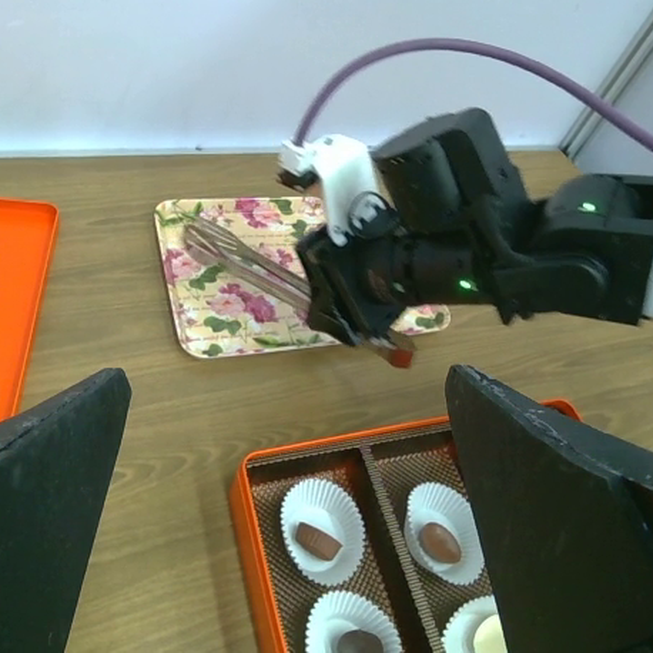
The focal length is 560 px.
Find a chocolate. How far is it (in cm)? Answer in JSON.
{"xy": [320, 542], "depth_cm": 42.3}
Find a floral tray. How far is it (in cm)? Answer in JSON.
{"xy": [204, 311], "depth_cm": 55.4}
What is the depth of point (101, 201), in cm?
61.6
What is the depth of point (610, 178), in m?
0.318
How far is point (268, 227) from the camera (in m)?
0.647
